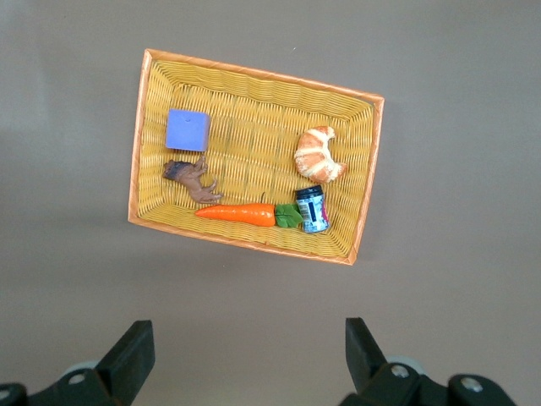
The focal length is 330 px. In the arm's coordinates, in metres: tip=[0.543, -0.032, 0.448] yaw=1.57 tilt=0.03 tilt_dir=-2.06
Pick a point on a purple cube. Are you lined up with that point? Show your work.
Purple cube: pixel (188, 127)
Where the gripper would land: (269, 214)
Gap right in the picture ~ -0.125 m
Gap up in the picture ~ 0.146 m
Picture right, in the arm's axes = (cos(yaw), sin(yaw)) = (cos(1.57), sin(1.57)) = (0.001, 1.000)
Picture up, in the arm's axes = (-sin(yaw), cos(yaw)) = (-1.000, 0.001)
Move = gap right * picture right + gap up * picture up = -0.125 * (0.001, 1.000) + 0.146 * (-1.000, 0.001) = (-0.146, -0.125) m
Goal = tip + move = (0.543, -0.032) + (-0.146, -0.125) = (0.397, -0.157) m
Length of the move = sqrt((-0.146)**2 + (-0.125)**2) = 0.192 m
Lined up (within 0.02 m)? 0.192 >= 0.02, so no
